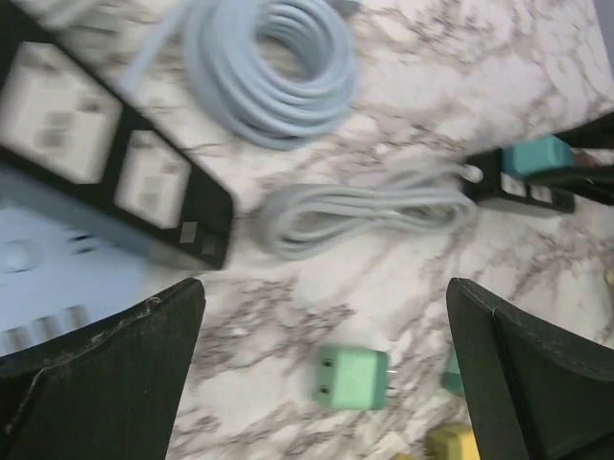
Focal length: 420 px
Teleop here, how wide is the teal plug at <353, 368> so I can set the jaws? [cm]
Approximately 5.2 cm
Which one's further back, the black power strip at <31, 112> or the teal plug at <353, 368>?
The teal plug
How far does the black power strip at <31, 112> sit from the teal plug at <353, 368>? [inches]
Approximately 9.1 in
